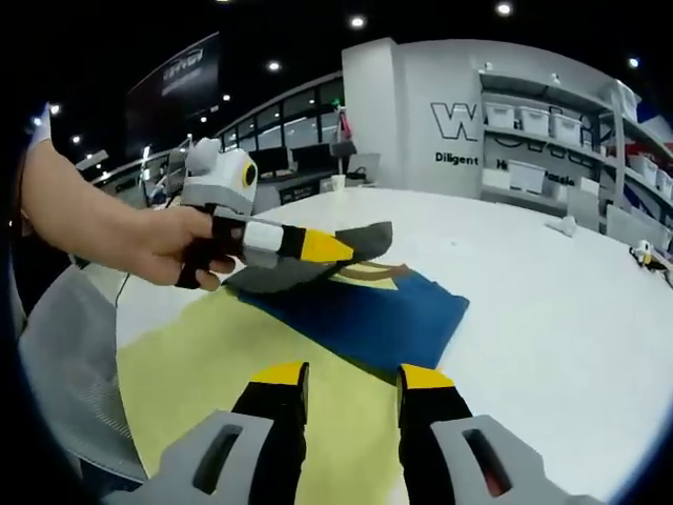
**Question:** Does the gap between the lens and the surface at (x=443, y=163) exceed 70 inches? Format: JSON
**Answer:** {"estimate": true}

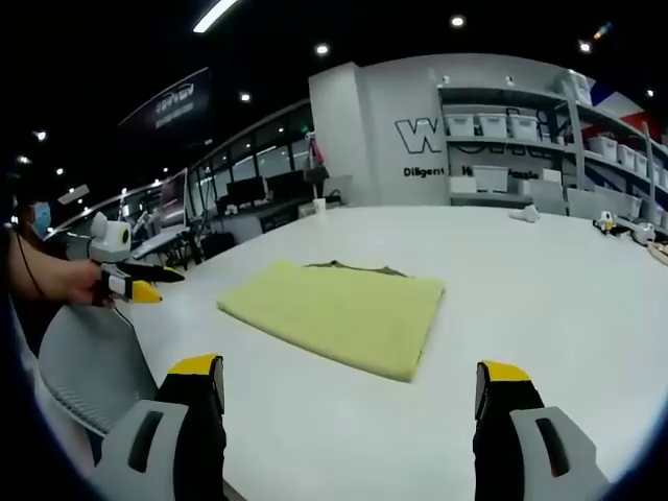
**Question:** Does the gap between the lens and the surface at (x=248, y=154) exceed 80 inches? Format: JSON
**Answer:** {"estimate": true}

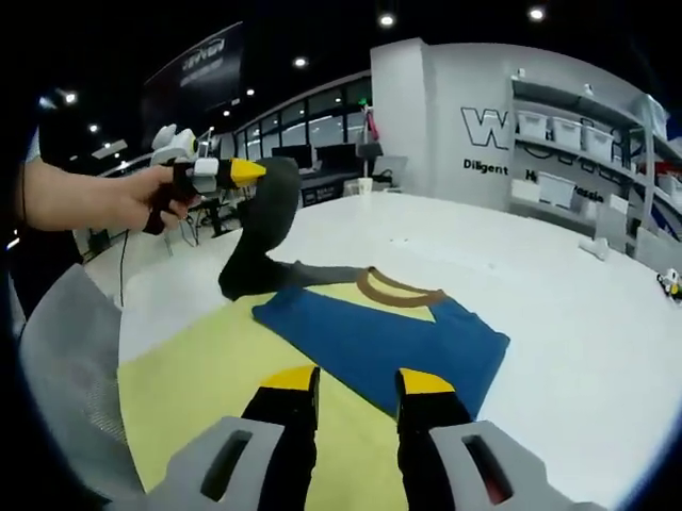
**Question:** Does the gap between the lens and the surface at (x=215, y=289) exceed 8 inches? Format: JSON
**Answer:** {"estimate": true}

